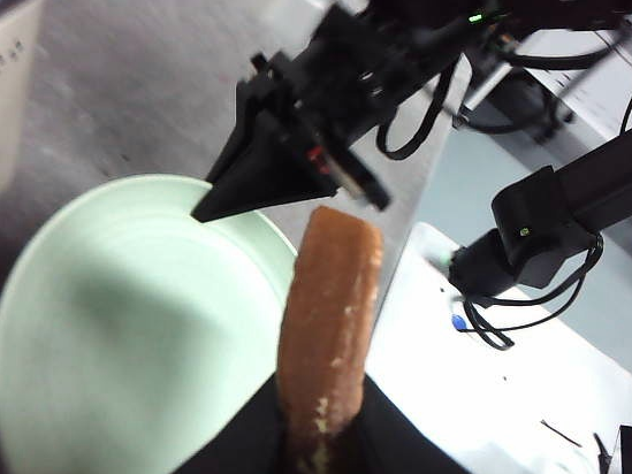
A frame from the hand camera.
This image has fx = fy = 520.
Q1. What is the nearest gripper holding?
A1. It appears to be holding an elongated orange-brown object.

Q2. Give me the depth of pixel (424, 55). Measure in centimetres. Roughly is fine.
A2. 28

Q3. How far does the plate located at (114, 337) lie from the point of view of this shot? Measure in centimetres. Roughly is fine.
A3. 27

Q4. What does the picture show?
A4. A wrist camera view shows an orange-brown elongated object in front of a pale green plate, with black robot arms and cables over a grey table and a white surface nearby.

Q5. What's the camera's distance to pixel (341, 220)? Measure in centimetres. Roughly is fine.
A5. 10

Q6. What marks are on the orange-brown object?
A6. It has pale, worn-looking patches near its lower end.

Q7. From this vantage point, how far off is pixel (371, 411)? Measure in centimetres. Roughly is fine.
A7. 9

